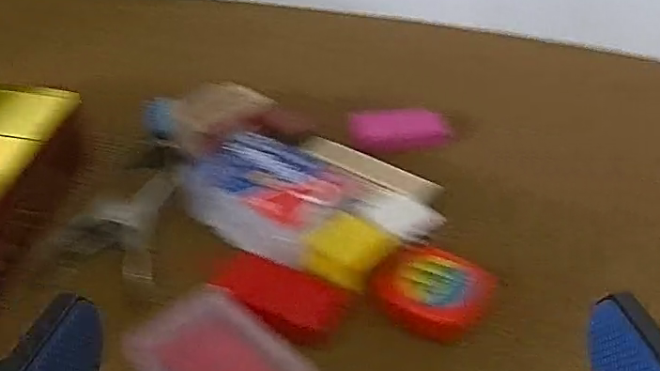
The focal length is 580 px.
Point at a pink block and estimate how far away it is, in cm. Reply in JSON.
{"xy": [373, 130], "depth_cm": 39.2}
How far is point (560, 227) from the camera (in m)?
0.322
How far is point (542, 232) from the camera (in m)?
0.321
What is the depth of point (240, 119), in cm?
36.1
